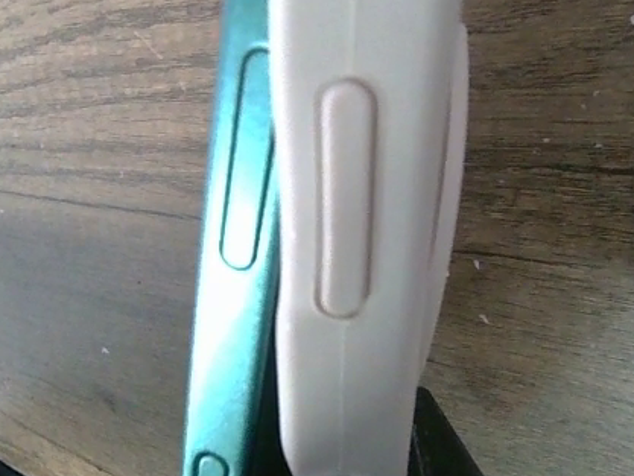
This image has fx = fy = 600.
Operator: is the camera less than 8.4 cm away from the white phone case at (368,73)
Robot: Yep.
Operator: From where this photo was taken, how far away is pixel (519,355)? Reply in plain English.
Robot: 13.2 cm, roughly.
Operator: Which of the two, pixel (149,0) or pixel (58,189), is further from the camera? Reply in plain English.
Robot: The more distant is pixel (58,189).
Operator: Of pixel (136,312) and pixel (178,107), which lies nearer to the camera? Reply in plain English.
Robot: Pixel (178,107) is closest.
Operator: Depth reading at pixel (624,125)? Reply in plain English.
Robot: I'd say 10.2 cm.
Operator: Tell me the distance between the camera and pixel (31,257). Reply in plain English.
Robot: Looks like 26.5 cm.
